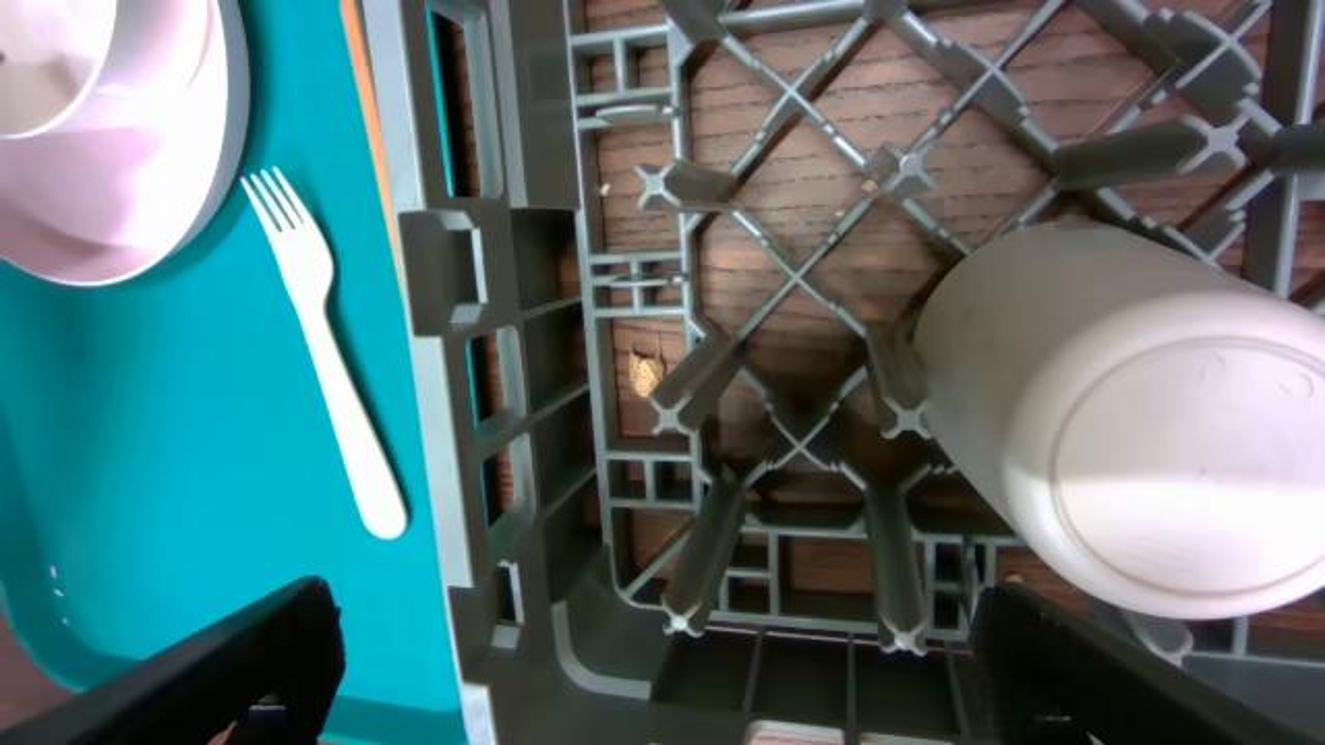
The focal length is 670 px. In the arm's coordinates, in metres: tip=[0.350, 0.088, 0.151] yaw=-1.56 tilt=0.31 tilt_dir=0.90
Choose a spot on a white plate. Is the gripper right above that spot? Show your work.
White plate: at (112, 193)
Where the gripper would land: (758, 377)
Offset right in the image ≈ -0.287 m
Offset up in the image ≈ 0.062 m
Image right, in the arm's axes = (cos(yaw), sin(yaw)) = (cos(-1.56), sin(-1.56)) = (0.011, -1.000)
Image up, in the arm's axes = (-sin(yaw), cos(yaw)) = (1.000, 0.011)
Move = offset right × image right + offset up × image up = -0.287 × (0.011, -1.000) + 0.062 × (1.000, 0.011) = (0.059, 0.288) m
New position = tip + move = (0.350, 0.088) + (0.059, 0.288) = (0.409, 0.376) m
Length of the move = √(0.059² + 0.288²) = 0.294 m
Lined up (within 0.02 m)? 0.294 ≥ 0.02, so no
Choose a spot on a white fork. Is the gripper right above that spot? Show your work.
White fork: at (297, 239)
Where the gripper would land: (758, 377)
Offset right in the image ≈ -0.190 m
Offset up in the image ≈ 0.043 m
Image right, in the arm's axes = (cos(yaw), sin(yaw)) = (cos(-1.56), sin(-1.56)) = (0.011, -1.000)
Image up, in the arm's axes = (-sin(yaw), cos(yaw)) = (1.000, 0.011)
Move = offset right × image right + offset up × image up = -0.190 × (0.011, -1.000) + 0.043 × (1.000, 0.011) = (0.041, 0.190) m
New position = tip + move = (0.350, 0.088) + (0.041, 0.190) = (0.391, 0.278) m
Length of the move = √(0.041² + 0.190²) = 0.194 m
Lined up (within 0.02 m)? 0.194 ≥ 0.02, so no
